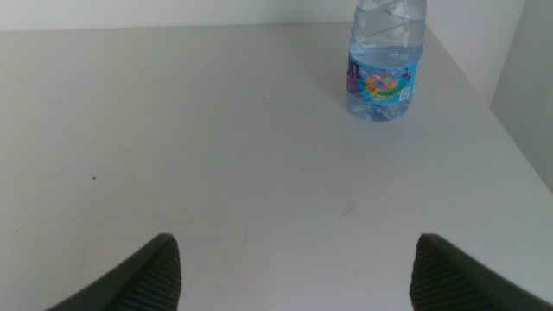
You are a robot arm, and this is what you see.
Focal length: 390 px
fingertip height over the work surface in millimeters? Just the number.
131
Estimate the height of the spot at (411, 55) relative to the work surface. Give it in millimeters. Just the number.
74
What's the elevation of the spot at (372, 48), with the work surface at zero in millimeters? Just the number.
79
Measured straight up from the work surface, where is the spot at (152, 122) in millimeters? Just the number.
0
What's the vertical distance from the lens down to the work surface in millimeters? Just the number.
231
